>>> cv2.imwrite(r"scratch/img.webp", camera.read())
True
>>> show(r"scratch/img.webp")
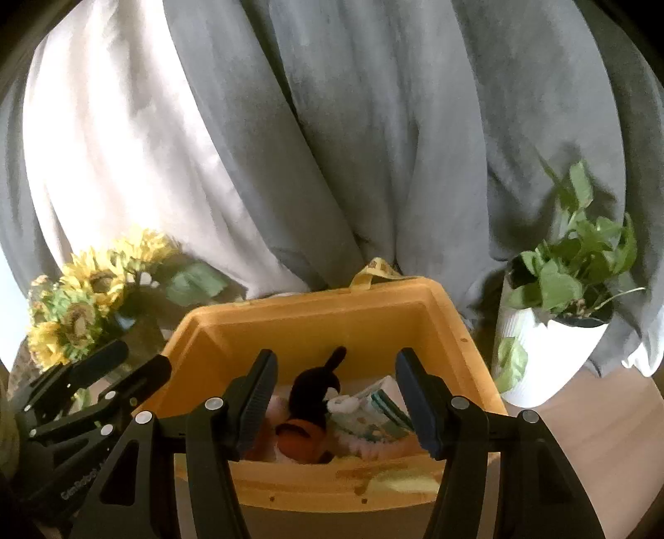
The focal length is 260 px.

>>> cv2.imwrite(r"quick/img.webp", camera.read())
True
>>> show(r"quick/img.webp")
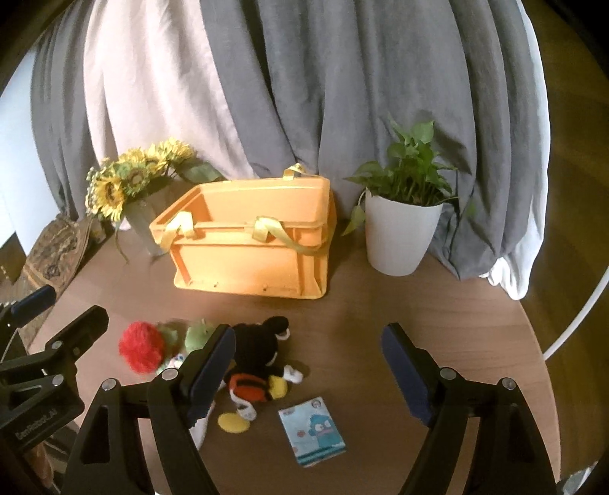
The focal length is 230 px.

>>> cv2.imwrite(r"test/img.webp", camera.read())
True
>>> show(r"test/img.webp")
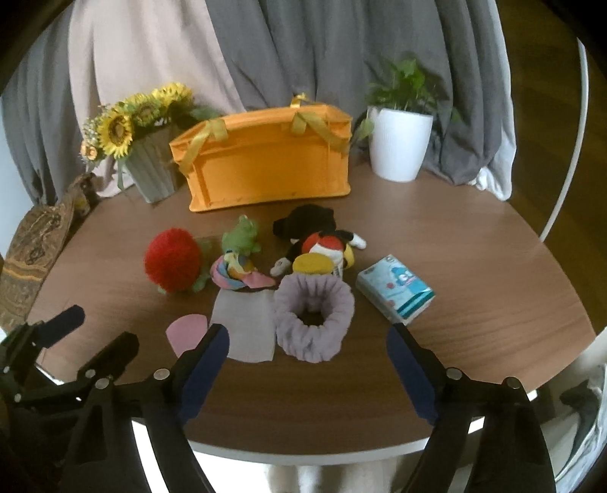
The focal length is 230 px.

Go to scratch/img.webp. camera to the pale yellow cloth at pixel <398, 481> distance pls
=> 3.7 inches.
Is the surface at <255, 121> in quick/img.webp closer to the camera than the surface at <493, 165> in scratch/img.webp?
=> No.
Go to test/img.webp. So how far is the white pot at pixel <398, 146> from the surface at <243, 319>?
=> 15.8 inches.
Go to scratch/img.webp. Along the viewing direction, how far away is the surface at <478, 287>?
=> 13.0 inches.
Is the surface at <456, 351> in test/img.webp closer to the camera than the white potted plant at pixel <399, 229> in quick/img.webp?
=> Yes.
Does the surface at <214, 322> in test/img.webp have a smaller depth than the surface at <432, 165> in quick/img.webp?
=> Yes.
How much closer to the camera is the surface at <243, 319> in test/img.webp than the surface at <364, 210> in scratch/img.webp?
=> 2.6 inches.
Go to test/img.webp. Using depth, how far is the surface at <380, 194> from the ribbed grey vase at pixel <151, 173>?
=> 18.8 inches.
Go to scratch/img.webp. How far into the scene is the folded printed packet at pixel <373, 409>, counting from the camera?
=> 7.3 inches.
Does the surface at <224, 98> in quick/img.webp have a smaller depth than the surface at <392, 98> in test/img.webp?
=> No.
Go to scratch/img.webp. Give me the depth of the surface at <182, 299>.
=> 11.1 inches.
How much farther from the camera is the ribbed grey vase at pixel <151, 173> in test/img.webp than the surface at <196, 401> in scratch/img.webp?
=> 6.6 inches.
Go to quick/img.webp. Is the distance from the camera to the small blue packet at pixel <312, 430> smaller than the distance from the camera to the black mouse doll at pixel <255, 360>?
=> Yes.
